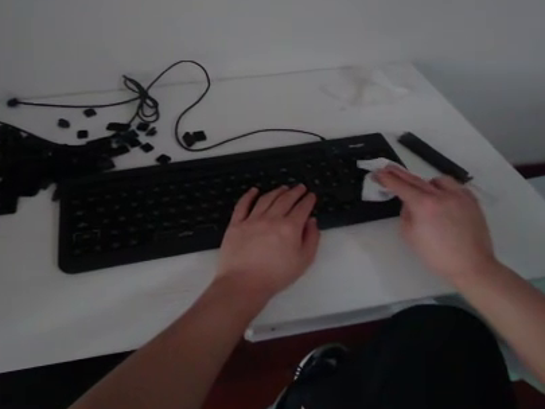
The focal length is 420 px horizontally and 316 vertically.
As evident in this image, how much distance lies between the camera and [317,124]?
1.905 ft

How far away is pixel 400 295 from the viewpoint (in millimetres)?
471

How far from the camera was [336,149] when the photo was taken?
552mm

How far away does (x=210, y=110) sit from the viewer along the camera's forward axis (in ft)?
1.944

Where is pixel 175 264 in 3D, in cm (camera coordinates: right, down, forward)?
(-10.4, 8.0, 47.5)

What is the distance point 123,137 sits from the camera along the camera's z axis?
21.73 inches

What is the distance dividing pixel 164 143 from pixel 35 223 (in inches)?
7.82

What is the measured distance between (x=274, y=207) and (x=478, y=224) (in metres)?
0.194

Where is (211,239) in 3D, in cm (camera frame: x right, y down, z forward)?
(-6.7, 4.6, 48.3)

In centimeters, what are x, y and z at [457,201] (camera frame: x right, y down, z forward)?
(17.6, -0.9, 44.0)

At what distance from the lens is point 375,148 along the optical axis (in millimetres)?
554

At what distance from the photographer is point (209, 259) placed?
481 millimetres

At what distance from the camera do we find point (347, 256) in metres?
0.485

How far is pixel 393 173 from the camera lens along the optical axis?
1.607ft
